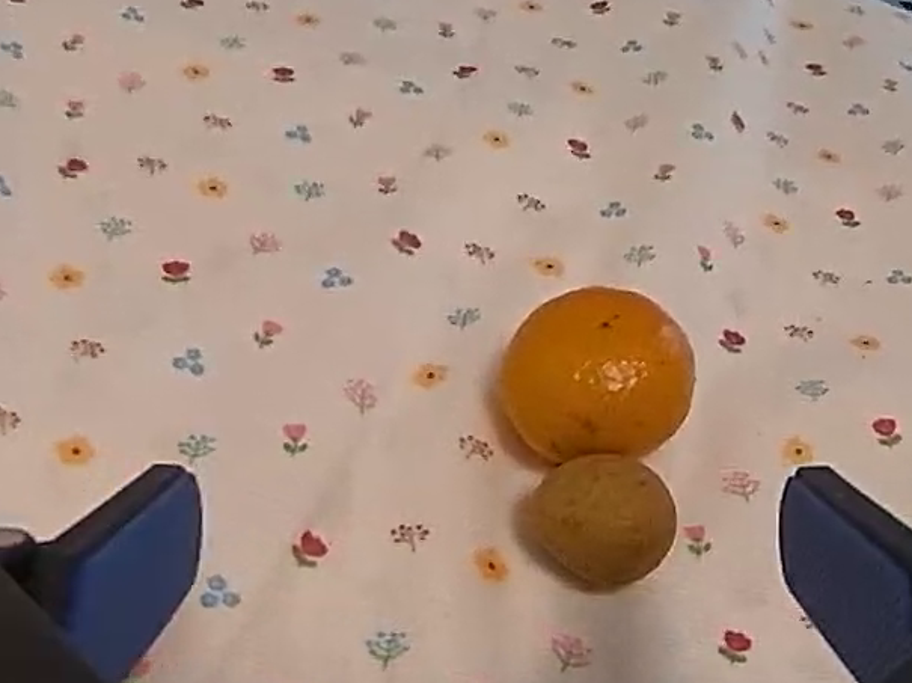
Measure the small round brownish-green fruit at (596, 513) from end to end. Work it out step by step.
Physical span: about 2.7 cm
Endpoints: (553, 470), (652, 569)
Apparent span = sqrt((652 - 553)^2 + (569 - 470)^2) = 140 px
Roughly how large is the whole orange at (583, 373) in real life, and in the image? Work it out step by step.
Physical span: about 4.0 cm
Endpoints: (499, 380), (693, 365)
Apparent span = sqrt((693 - 499)^2 + (380 - 365)^2) = 195 px
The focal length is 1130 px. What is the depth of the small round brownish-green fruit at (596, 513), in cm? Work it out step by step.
Distance = focal length * physical span / apparent span = 1130 * 2.7 / 140 = 21.8 cm
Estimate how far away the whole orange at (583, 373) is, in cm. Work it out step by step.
Distance = focal length * physical span / apparent span = 1130 * 4.0 / 195 = 23.2 cm
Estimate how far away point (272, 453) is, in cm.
22.0
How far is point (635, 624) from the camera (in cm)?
20.7
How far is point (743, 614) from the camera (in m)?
0.21
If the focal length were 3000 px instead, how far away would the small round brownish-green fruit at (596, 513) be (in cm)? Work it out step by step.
Distance = focal length * physical span / apparent span = 3000 * 2.7 / 140 = 57.9 cm
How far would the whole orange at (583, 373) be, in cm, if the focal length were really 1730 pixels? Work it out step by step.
Distance = focal length * physical span / apparent span = 1730 * 4.0 / 195 = 35.5 cm
